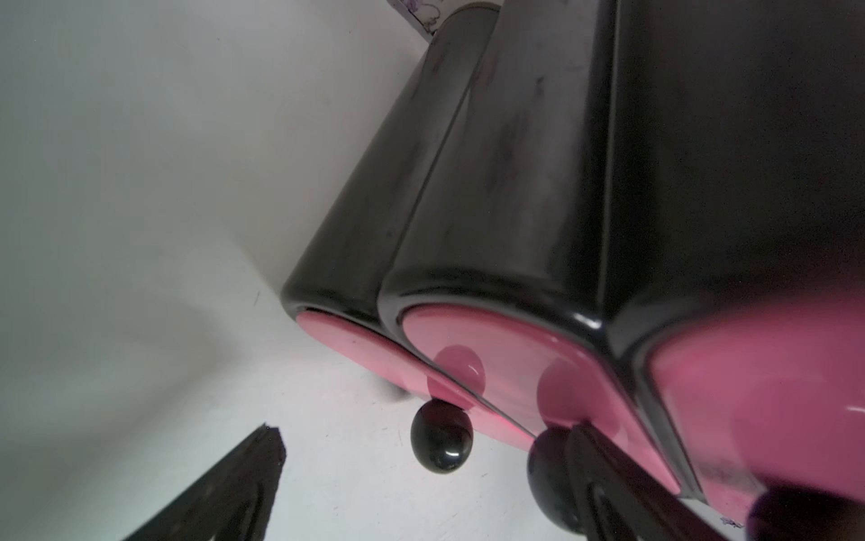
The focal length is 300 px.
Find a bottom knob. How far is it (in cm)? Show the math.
Position in the image: (443, 434)
Edges: (412, 425), (471, 450)
Span in pixels = √((471 - 412)² + (450 - 425)²) = 64 px
Physical span ≈ 2.8 cm
Depth = focal length × physical span / span in pixels = 300 × 2.8 / 64 = 13.1 cm
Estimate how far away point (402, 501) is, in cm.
16.9
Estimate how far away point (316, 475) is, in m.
0.135
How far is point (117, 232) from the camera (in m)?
0.096
